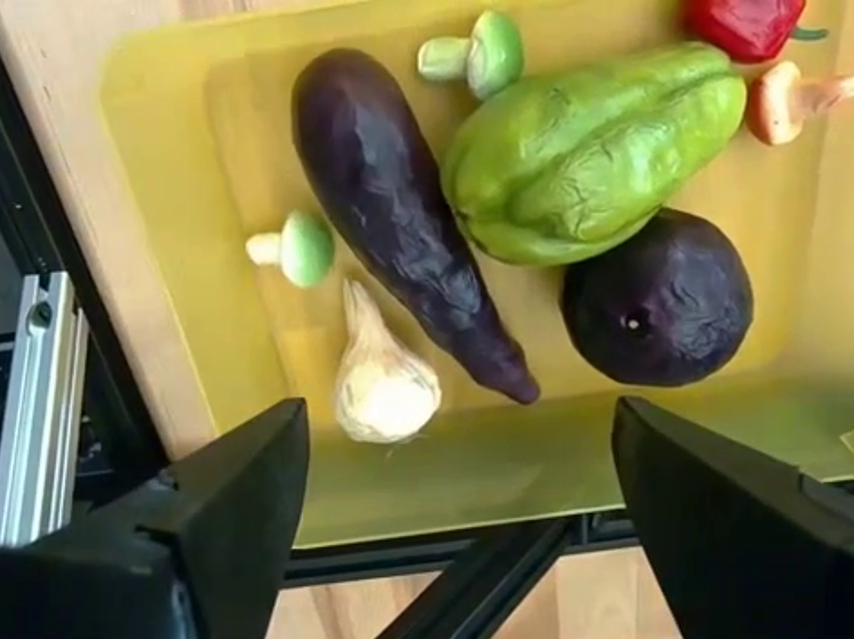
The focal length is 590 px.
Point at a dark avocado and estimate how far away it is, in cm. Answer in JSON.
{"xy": [663, 296], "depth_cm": 21.8}
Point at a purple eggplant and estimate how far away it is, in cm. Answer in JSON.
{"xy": [403, 215], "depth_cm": 21.2}
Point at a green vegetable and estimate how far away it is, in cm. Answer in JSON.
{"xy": [591, 147], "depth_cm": 18.7}
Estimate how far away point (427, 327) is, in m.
0.25
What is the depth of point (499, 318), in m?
0.26
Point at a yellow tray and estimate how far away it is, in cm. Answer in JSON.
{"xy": [167, 271], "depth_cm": 22.9}
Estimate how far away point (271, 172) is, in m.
0.24
